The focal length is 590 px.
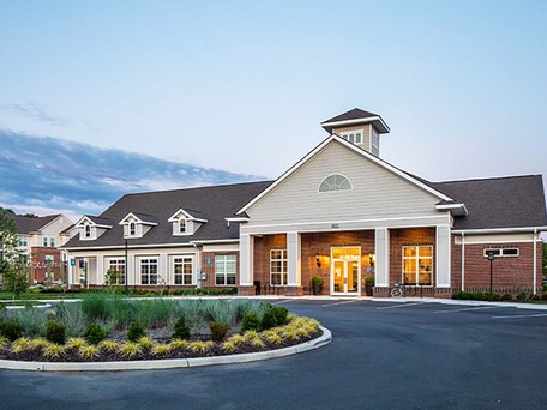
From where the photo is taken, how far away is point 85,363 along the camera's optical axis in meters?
11.1

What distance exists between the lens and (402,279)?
1361 inches

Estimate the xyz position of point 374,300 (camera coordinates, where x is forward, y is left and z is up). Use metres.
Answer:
(31.96, -5.33, -5.05)

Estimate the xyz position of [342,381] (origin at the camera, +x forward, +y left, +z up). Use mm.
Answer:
(10118, -1153, -2978)

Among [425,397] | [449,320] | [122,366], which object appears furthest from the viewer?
[449,320]

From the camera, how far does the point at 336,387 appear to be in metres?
9.64

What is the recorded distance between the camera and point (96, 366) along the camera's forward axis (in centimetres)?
1113

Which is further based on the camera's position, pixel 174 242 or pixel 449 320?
pixel 174 242

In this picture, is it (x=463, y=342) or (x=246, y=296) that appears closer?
(x=463, y=342)

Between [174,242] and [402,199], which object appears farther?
[174,242]

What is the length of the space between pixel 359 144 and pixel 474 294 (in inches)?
465

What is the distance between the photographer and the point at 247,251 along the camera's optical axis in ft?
123

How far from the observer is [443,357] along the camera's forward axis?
12.8 meters

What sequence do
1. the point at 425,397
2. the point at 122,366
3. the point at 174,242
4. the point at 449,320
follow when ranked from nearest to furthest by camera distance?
the point at 425,397 → the point at 122,366 → the point at 449,320 → the point at 174,242

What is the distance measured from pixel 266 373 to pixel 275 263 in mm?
28016

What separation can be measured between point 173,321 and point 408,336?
6.41 meters

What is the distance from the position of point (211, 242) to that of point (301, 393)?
31.2 metres

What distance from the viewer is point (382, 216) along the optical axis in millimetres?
33974

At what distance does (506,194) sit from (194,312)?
26.1m

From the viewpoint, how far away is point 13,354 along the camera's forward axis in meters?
11.8

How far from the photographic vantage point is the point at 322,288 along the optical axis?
122 ft

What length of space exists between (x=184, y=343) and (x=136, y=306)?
3569mm

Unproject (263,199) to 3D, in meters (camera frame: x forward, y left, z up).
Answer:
(37.25, 0.65, 0.34)
